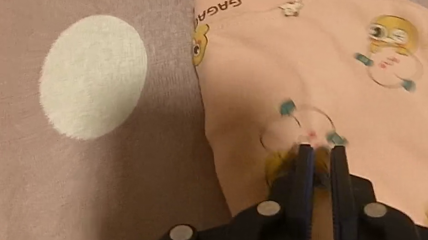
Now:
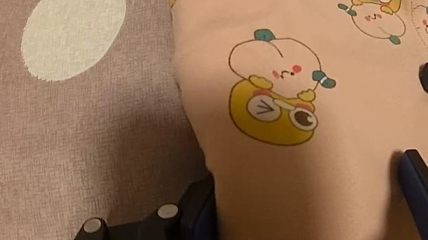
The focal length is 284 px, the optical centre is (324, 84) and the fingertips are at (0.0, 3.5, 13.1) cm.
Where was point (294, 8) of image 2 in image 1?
[316, 64]
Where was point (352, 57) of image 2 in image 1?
[368, 113]
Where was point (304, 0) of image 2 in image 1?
[325, 54]
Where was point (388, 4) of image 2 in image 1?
[404, 45]
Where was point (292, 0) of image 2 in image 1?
[313, 56]
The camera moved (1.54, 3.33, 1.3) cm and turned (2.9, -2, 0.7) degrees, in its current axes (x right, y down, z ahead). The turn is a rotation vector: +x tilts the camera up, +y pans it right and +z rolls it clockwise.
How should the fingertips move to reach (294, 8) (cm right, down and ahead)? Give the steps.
Same point in image 1: (316, 64)
Lens distortion: small
Without the rotation = (316, 64) rotated by (-2.9, 2, -0.7) degrees = (326, 78)
Disparity in y = 78 - 8 = 70 px
Pixels from centre = 78 - 84 = -6 px
Depth = (focal length × move down - pixels from centre × move ahead) / disparity = (284 × 3.33 - (-6) × 1.3) / 70 = (945.72 - (-7.8)) / 70 = 953.52 / 70 = 13.6 cm
Right of the camera ≈ -1.5 cm
Down from the camera ≈ -3.8 cm
Offset = (right, down, depth) - fingertips = (-1.5, -3.8, 13.6) - (0.0, 3.5, 13.1) = (-1.5, -7.3, 0.5) cm
Between the fingers? no
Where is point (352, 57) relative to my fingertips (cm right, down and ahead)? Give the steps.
Same point in image 1: (368, 113)
Lens distortion: small
Without the rotation = (368, 113) rotated by (-2.9, 2, -0.7) degrees = (379, 127)
Disparity in y = 127 - 57 = 70 px
Pixels from centre = 127 - 84 = 43 px
Depth = (focal length × move down - pixels from centre × move ahead) / disparity = (284 × 3.33 - 43 × 1.3) / 70 = (945.72 - 55.9) / 70 = 889.82 / 70 = 12.7 cm
Right of the camera = (x - centre x) × depth / focal length = (352 - 324) × 12.7 / 284 = 1.3 cm
Down from the camera = (y - centre y) × depth / focal length = (57 - 84) × 12.7 / 284 = -1.2 cm
Offset = (right, down, depth) - fingertips = (1.3, -1.2, 12.7) - (0.0, 3.5, 13.1) = (1.3, -4.7, -0.4) cm
Between the fingers? no
